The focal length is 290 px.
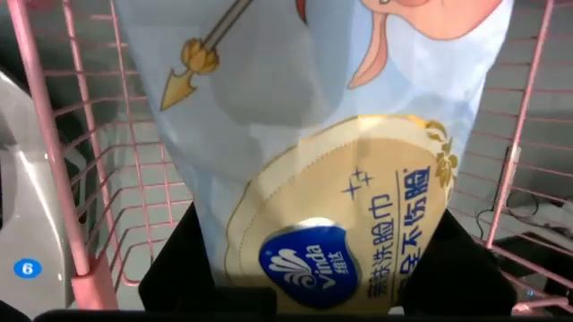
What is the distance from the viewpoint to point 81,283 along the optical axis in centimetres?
17.8

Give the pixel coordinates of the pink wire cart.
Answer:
(54, 134)

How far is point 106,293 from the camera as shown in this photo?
0.19 metres

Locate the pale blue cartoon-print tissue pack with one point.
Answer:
(314, 134)
